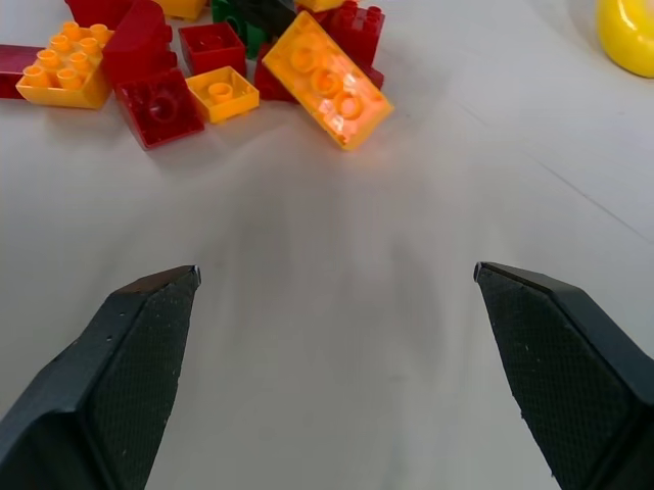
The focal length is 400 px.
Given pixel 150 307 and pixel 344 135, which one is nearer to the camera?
pixel 150 307

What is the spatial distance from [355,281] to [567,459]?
0.363 feet

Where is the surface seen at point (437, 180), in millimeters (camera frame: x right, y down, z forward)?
(63, -34, 216)

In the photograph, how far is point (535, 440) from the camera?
3.01 inches

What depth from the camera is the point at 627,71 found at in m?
0.312

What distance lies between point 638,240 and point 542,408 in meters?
0.189

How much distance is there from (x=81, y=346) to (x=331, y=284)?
0.378ft

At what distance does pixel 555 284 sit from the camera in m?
0.079

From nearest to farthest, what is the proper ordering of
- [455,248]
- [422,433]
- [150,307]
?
1. [150,307]
2. [422,433]
3. [455,248]

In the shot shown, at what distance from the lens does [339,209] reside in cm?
19.4

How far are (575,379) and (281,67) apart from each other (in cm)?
18.3

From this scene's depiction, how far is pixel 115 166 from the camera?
7.52 inches

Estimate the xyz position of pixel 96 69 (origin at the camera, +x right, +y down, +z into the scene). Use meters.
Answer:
(-0.110, -0.086, 0.197)

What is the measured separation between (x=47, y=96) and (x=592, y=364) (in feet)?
0.765

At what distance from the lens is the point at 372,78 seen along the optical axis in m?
0.228

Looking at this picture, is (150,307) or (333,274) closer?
(150,307)

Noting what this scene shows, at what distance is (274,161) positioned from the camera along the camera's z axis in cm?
20.6

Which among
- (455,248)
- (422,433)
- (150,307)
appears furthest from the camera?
(455,248)

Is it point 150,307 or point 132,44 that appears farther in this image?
point 132,44

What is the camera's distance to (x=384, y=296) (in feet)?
0.555

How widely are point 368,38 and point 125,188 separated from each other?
0.514 ft

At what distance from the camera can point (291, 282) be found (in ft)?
0.549

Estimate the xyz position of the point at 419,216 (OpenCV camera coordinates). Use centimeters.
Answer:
(4.8, -1.3, 19.9)
